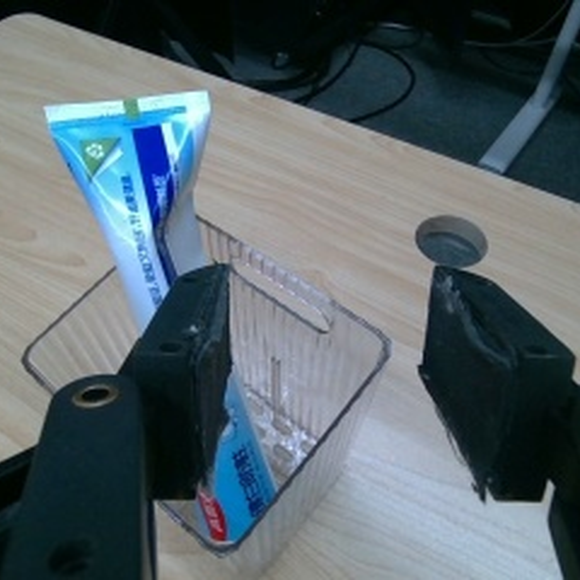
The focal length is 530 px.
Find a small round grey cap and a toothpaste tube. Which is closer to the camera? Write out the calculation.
Small round grey cap: pixel (448, 240), depth ≈ 37.2 cm
Toothpaste tube: pixel (155, 242), depth ≈ 18.5 cm
Depths: 18.5 < 37.2
Closer: toothpaste tube
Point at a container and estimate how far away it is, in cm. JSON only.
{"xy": [259, 363], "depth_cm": 26.6}
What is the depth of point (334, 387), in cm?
23.0
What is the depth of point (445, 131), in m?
1.45
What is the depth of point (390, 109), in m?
1.52
